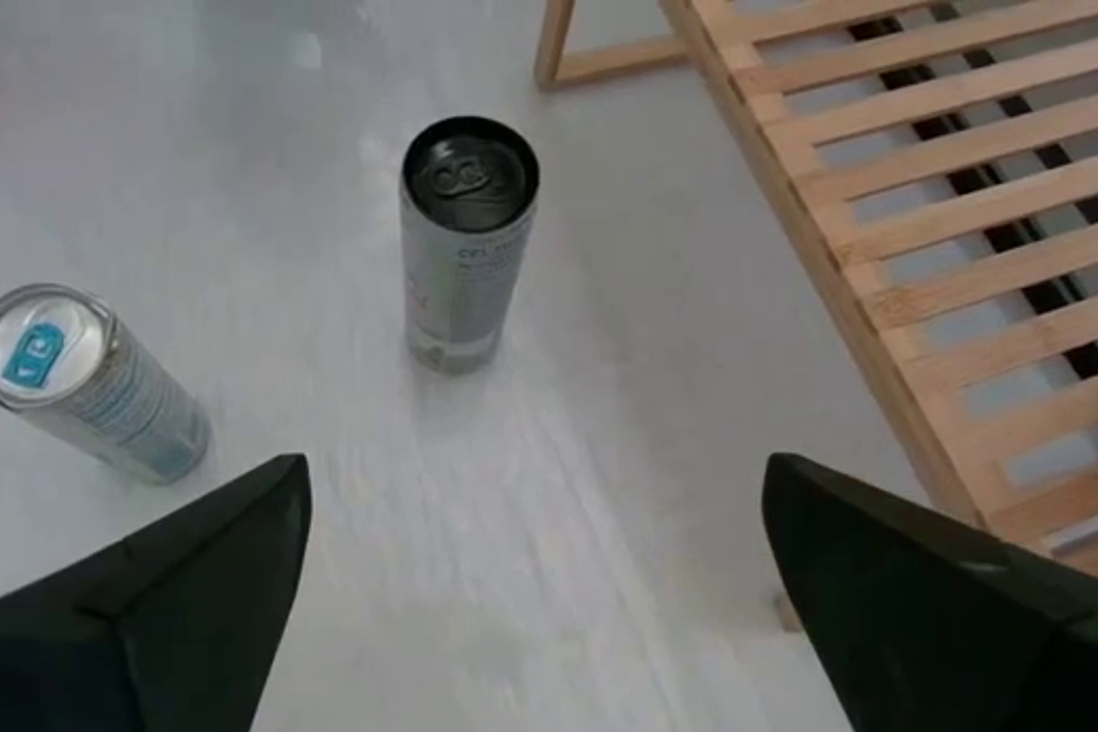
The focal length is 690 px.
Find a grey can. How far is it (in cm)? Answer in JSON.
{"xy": [62, 367], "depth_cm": 25.7}
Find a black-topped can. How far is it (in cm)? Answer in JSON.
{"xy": [470, 168], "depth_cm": 27.6}
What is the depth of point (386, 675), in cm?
35.2
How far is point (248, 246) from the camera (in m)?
0.428
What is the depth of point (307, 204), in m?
0.441
